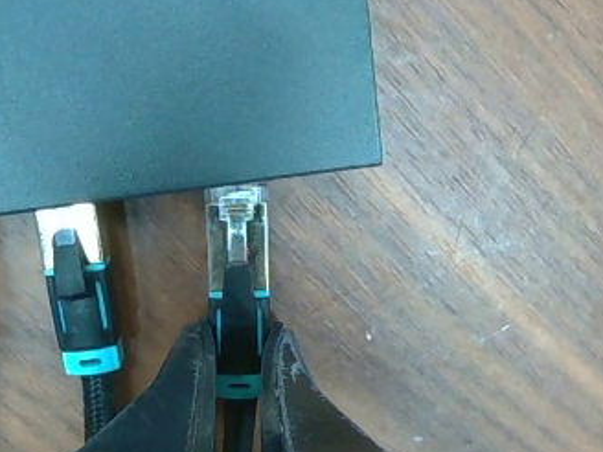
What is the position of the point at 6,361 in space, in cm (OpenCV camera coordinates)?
(-6.3, 2.9, 14.9)

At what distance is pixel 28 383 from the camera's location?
0.493 feet

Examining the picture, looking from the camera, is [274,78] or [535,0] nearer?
[274,78]

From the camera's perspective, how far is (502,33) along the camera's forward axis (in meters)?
0.15

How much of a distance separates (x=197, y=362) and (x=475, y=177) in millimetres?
71

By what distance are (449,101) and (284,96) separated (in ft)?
0.15

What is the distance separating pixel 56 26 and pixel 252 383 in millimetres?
73

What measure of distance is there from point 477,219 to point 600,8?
4.9 cm

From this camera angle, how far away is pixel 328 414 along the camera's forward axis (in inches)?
3.92

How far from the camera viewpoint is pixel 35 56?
0.376 ft

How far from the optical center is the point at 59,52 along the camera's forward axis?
115 mm

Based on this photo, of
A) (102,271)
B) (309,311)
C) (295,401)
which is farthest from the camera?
(309,311)

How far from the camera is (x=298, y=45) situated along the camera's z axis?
0.390 feet

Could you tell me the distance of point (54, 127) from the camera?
117 millimetres

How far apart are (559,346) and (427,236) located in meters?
0.04

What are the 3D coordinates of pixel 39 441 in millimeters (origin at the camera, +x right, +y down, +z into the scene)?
(-57, 47, 153)

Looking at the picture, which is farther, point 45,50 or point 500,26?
point 500,26

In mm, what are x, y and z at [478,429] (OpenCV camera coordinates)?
(39, 46, 163)

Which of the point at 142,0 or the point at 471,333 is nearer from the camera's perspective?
the point at 142,0

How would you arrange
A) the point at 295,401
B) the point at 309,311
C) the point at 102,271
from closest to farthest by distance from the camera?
the point at 295,401, the point at 102,271, the point at 309,311

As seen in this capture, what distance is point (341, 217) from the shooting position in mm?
152

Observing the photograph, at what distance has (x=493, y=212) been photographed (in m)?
0.15

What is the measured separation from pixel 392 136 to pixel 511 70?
0.090 feet
